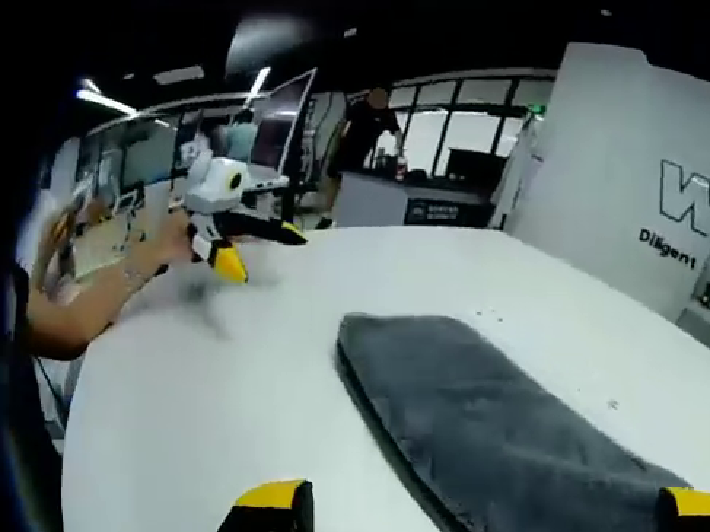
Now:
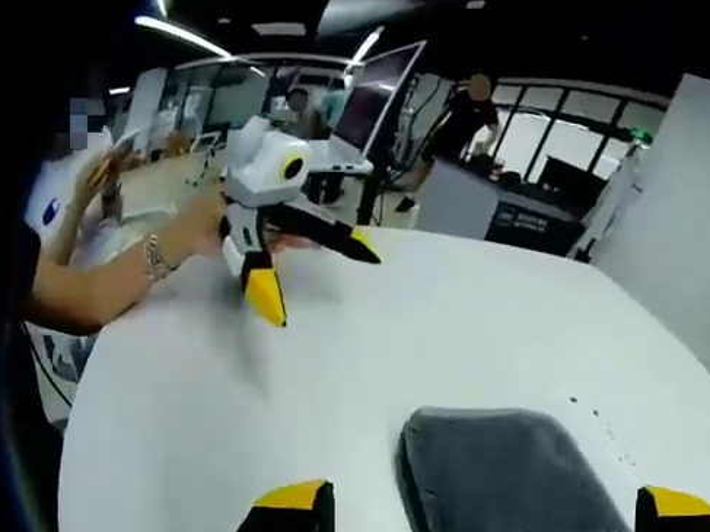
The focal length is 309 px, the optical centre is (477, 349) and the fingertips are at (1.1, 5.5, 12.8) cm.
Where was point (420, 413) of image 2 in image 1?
[350, 315]
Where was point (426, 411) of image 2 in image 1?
[356, 314]
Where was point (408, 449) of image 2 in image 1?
[342, 341]
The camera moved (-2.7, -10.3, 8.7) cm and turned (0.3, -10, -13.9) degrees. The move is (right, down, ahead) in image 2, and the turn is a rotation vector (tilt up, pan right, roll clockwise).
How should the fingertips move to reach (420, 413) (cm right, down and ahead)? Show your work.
Match in image 1: (350, 315)
Lens distortion: small
Corrected for the turn = (350, 315) rotated by (-0.3, 10, 13.9) degrees = (420, 297)
Shift in y = 297 - 413 = -116 px
Pixels from centre = 297 - 349 = -52 px
Depth = (focal length * move down - pixels from centre * move ahead) / shift = (309 * (-10.3) - (-52) * 8.7) / (-116) = (-3182.7 - (-452.4)) / (-116) = -2730.3 / (-116) = 23.5 cm
Right of the camera ~ -4.5 cm
Down from the camera ~ 5.0 cm
From the fingertips = (right, down, depth) - fingertips = (-4.5, 5.0, 23.5) - (1.1, 5.5, 12.8) = (-5.6, -0.5, 10.7) cm
Is that point where the fingertips would close? no
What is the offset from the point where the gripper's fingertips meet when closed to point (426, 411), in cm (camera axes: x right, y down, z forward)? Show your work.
Match in image 1: (356, 314)
Lens distortion: small
Corrected for the turn = (356, 314) rotated by (-0.3, 10, 13.9) degrees = (425, 297)
Shift in y = 297 - 411 = -114 px
Pixels from centre = 297 - 349 = -52 px
Depth = (focal length * move down - pixels from centre * move ahead) / shift = (309 * (-10.3) - (-52) * 8.7) / (-114) = (-3182.7 - (-452.4)) / (-114) = -2730.3 / (-114) = 24.0 cm
Right of the camera ~ -4.1 cm
Down from the camera ~ 5.0 cm
From the fingertips = (right, down, depth) - fingertips = (-4.1, 5.0, 24.0) - (1.1, 5.5, 12.8) = (-5.2, -0.5, 11.2) cm
Is that point where the fingertips would close? no
